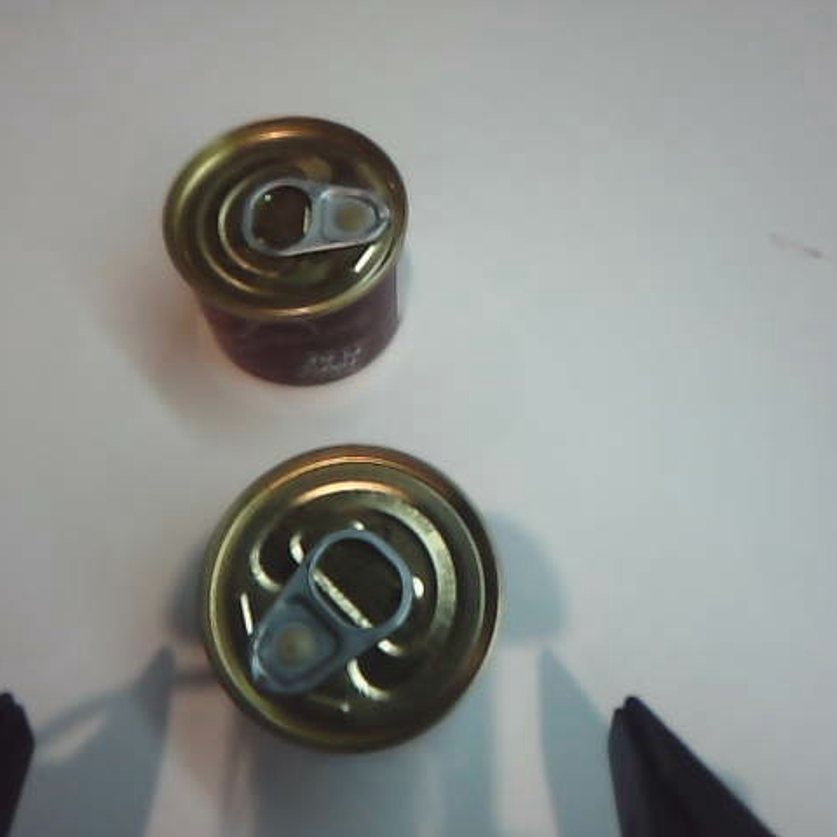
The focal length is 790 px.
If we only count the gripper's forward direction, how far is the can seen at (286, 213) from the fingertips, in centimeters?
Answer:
About 11.7 centimeters along the axis.
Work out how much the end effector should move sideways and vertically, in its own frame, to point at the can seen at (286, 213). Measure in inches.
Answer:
It's 0.7 inches left and 1.0 inches up in the gripper's frame.
